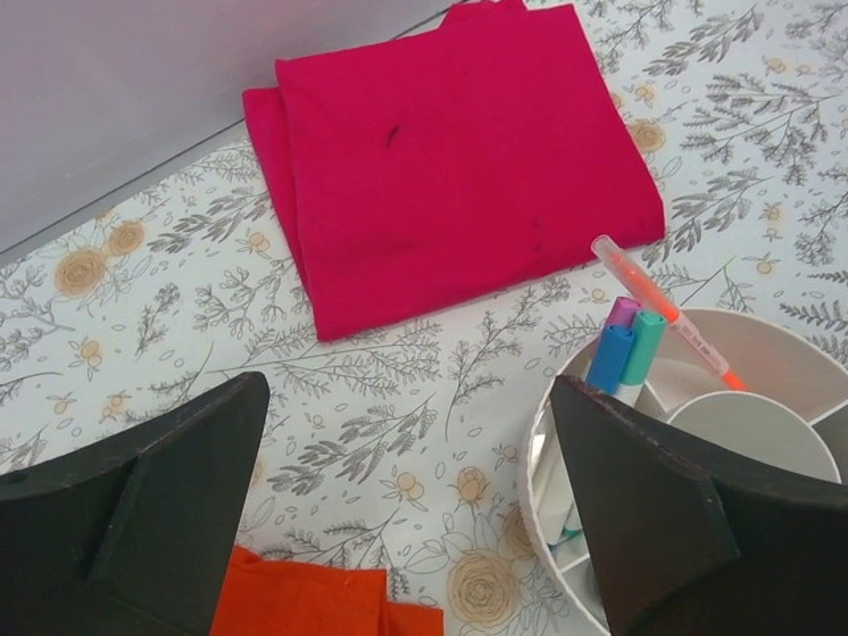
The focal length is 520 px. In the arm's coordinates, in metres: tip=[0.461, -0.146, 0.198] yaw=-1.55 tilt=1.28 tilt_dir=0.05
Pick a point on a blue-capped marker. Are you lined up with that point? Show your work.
Blue-capped marker: pixel (616, 338)
Spot straight below the gripper: (438, 466)
Gap right in the picture ≈ 0.078 m
Gap up in the picture ≈ 0.033 m
Picture right, in the arm's axes = (cos(yaw), sin(yaw)) = (cos(-1.55), sin(-1.55)) = (0.021, -1.000)
Picture up, in the arm's axes = (-sin(yaw), cos(yaw)) = (1.000, 0.021)
Move = gap right × picture right + gap up × picture up = 0.078 × (0.021, -1.000) + 0.033 × (1.000, 0.021) = (0.035, -0.077) m
Target = tip + move = (0.461, -0.146) + (0.035, -0.077) = (0.496, -0.223) m
Distance to move = √(0.035² + (-0.077)²) = 0.085 m
Lined up (within 0.02 m)? 0.085 ≥ 0.02, so no
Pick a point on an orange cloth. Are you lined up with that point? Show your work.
Orange cloth: pixel (269, 596)
Spot straight below the gripper: (438, 466)
Gap right in the picture ≈ -0.088 m
Gap up in the picture ≈ -0.069 m
Picture right, in the arm's axes = (cos(yaw), sin(yaw)) = (cos(-1.55), sin(-1.55)) = (0.021, -1.000)
Picture up, in the arm's axes = (-sin(yaw), cos(yaw)) = (1.000, 0.021)
Move = gap right × picture right + gap up × picture up = -0.088 × (0.021, -1.000) + (-0.069) × (1.000, 0.021) = (-0.071, 0.087) m
Target = tip + move = (0.461, -0.146) + (-0.071, 0.087) = (0.390, -0.059) m
Distance to move = √((-0.071)² + 0.087²) = 0.112 m
Lined up (within 0.02 m)? 0.112 ≥ 0.02, so no
